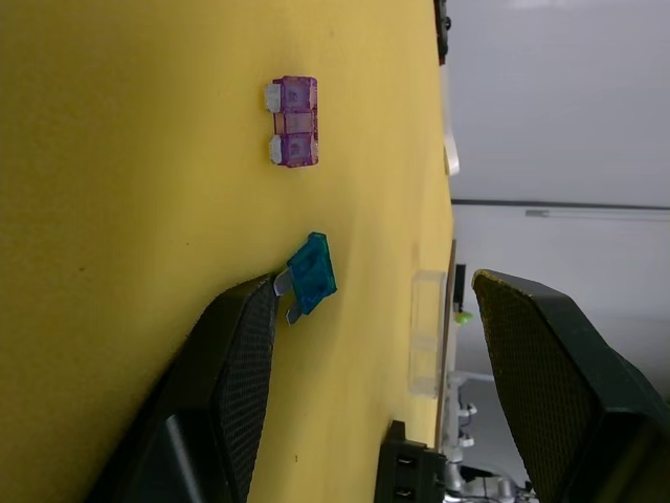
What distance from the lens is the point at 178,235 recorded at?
67mm

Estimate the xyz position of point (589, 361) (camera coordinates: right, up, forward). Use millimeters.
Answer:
(36, -16, 58)

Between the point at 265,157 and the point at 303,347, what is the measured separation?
0.052 meters

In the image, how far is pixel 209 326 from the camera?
65 millimetres

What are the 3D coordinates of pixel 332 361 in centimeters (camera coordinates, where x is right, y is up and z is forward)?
(-0.1, -3.6, 13.5)

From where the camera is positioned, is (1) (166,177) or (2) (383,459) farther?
(2) (383,459)

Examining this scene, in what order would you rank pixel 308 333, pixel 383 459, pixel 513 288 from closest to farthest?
pixel 513 288 → pixel 308 333 → pixel 383 459

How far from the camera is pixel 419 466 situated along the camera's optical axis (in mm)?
216

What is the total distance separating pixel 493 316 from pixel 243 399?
0.053 m

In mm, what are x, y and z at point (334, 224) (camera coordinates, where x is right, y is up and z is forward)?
(0, 8, 131)

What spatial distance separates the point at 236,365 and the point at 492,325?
2.13 inches

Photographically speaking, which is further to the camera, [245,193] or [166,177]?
[245,193]

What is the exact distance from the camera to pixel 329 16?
0.393ft

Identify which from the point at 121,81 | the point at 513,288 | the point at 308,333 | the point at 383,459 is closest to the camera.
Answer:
the point at 121,81

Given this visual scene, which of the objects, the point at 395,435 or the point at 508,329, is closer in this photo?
the point at 508,329

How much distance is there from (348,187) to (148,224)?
0.090 metres

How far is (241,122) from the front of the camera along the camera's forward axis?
81 mm

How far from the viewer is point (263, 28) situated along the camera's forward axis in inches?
3.43

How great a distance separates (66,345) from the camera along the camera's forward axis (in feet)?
0.166

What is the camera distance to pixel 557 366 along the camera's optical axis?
0.061 metres

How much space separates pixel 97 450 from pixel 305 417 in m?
0.066

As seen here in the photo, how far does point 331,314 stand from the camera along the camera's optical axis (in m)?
0.132
